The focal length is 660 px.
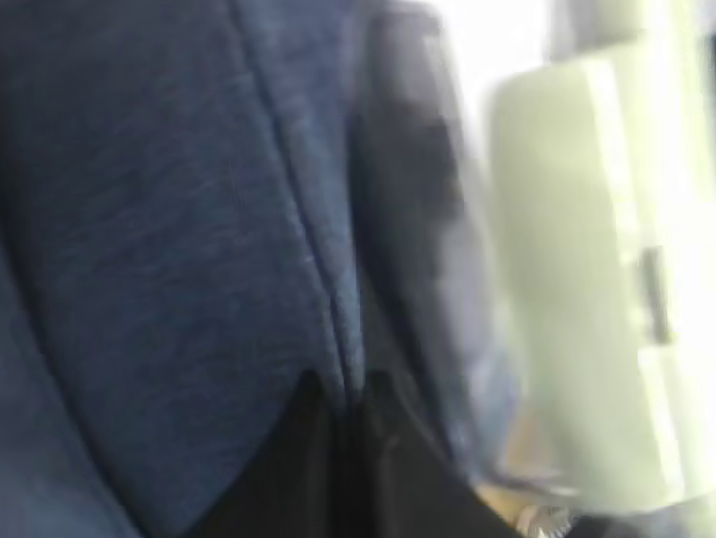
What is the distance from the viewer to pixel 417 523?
0.244ft

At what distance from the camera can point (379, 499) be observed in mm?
80

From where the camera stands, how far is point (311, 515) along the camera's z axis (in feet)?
0.252

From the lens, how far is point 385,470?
0.282ft

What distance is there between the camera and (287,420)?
0.098 meters

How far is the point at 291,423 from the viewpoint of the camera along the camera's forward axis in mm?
97

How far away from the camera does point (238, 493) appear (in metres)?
0.080

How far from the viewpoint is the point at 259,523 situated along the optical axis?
7.4 centimetres

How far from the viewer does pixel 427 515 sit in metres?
0.076
